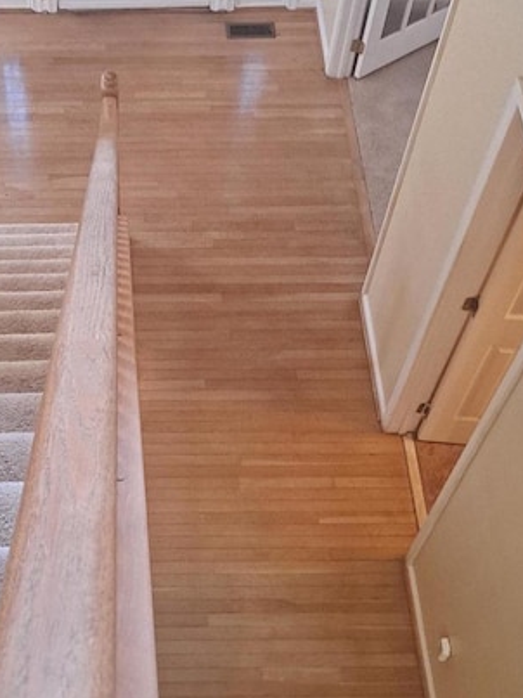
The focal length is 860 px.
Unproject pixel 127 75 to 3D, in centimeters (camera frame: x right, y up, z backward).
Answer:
(-79, 160, -493)

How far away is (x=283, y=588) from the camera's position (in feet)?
10.2

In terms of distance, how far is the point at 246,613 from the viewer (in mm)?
3007

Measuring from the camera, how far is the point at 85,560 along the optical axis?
556 mm

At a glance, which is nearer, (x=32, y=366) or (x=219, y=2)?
(x=32, y=366)

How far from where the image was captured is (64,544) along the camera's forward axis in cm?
57

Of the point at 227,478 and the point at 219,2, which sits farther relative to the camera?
the point at 219,2

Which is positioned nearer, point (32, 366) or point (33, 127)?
point (32, 366)

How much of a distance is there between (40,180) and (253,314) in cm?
145

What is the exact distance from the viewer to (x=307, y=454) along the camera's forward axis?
3.51 m

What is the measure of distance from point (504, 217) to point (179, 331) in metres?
1.69

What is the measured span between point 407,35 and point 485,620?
3.57 meters

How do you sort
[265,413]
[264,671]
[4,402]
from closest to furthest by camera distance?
[4,402]
[264,671]
[265,413]

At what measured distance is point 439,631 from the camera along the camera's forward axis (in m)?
2.86

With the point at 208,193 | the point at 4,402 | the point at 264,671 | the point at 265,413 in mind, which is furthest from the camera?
the point at 208,193

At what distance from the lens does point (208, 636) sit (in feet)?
9.63

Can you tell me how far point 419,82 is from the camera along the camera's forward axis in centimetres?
504

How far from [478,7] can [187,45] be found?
9.43ft

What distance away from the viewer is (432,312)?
3.04m

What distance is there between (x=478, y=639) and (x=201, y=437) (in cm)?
138

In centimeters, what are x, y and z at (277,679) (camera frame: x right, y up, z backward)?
(5, -110, -287)

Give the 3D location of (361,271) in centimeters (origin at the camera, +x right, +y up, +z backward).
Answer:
(47, 38, -425)

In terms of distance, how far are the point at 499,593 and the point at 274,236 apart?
2.38 meters
